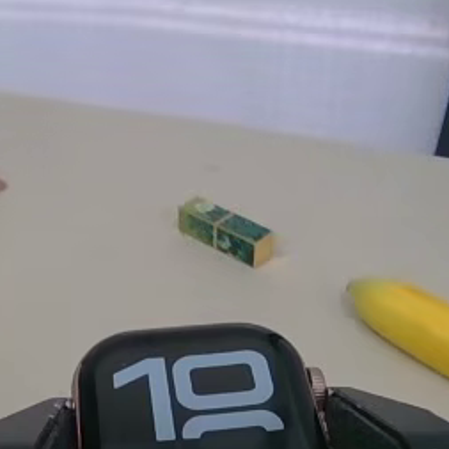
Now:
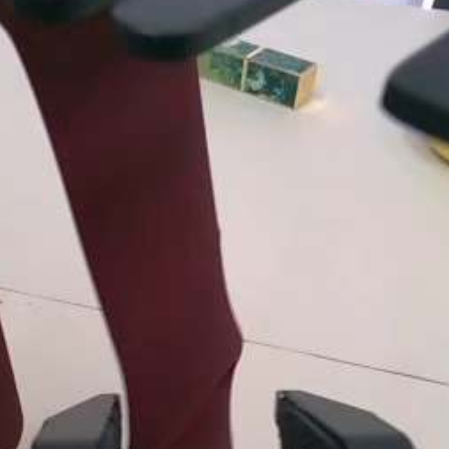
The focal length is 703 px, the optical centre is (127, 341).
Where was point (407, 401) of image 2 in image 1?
out of view
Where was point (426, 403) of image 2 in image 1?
out of view
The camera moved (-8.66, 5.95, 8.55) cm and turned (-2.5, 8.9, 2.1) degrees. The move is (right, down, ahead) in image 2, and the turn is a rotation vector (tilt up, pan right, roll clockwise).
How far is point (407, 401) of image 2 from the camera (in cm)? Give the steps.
Match in image 1: out of view, so can't triangulate
Depth by eye ≈ 24.4 cm
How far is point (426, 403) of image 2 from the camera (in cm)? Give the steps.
Match in image 1: out of view, so can't triangulate
Depth by eye ≈ 24.4 cm
